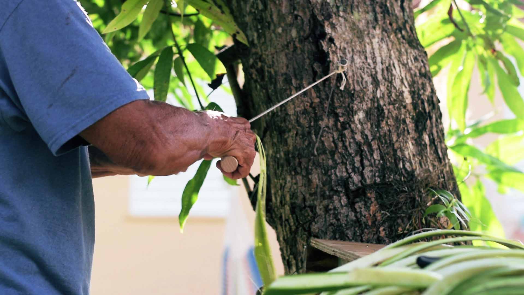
In this photo, of the thin rope at [339, 70] and the wooden plank shelf at [336, 253], the one closer to the camera is the wooden plank shelf.
